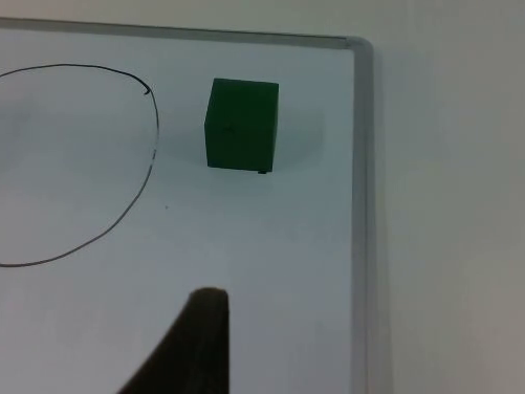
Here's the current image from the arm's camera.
Give me the width of the green cube at (242,123), please. I need it in cm. A rough figure will do. Tell me briefly.
Answer: Looks like 5 centimeters.
Tell me the distance from the viewpoint to the green cube at (242,123). I need it in cm. A rough figure will do. Tell me briefly.
Answer: 45 centimeters from the camera.
